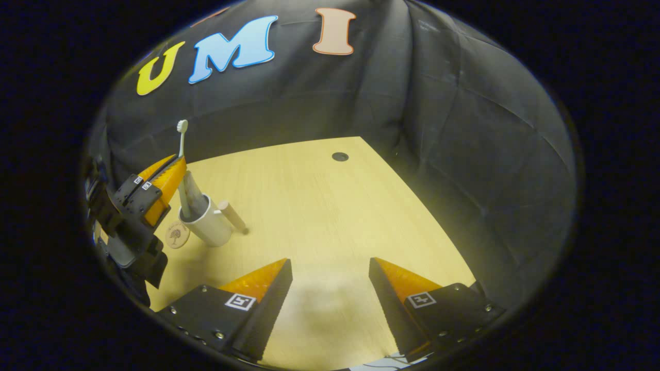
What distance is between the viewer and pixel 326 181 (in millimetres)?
436

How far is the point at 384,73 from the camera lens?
18.15 inches

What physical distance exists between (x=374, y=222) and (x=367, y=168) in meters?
0.211

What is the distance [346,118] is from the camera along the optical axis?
0.596 metres

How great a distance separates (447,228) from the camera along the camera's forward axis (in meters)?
0.479

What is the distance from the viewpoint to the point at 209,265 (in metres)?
0.233

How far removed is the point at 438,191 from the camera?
0.493 metres

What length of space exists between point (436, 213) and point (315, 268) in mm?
490

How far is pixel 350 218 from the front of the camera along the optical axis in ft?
1.139

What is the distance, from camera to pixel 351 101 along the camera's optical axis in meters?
0.548

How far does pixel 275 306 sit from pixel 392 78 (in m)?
0.763

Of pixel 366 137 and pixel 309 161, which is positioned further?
pixel 366 137

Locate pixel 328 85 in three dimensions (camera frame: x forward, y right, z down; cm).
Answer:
(48.3, -0.7, -42.3)

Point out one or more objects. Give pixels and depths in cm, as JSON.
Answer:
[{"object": "counter", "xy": [330, 206], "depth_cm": 37.1}, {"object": "cup", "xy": [208, 226], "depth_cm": 22.5}, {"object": "toothpaste", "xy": [195, 194], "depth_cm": 21.7}]

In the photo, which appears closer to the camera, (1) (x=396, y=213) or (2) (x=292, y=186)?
(1) (x=396, y=213)

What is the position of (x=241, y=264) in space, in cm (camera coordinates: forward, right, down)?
(25.0, -17.0, 16.2)

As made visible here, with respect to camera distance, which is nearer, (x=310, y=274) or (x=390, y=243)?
(x=310, y=274)

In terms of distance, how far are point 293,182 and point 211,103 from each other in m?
0.466
